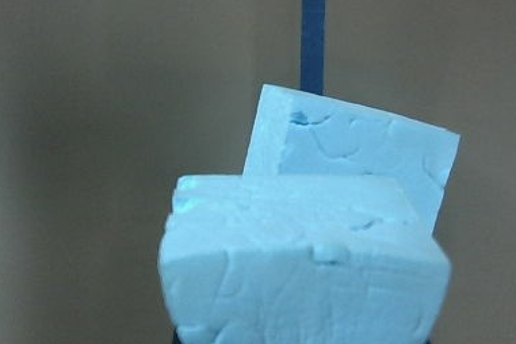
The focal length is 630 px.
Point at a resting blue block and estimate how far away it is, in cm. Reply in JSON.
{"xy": [363, 157], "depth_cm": 20.4}
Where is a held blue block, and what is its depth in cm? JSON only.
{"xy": [304, 312], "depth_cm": 13.2}
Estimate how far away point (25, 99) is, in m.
0.25
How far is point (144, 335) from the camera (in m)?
0.27
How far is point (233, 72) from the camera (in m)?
0.26
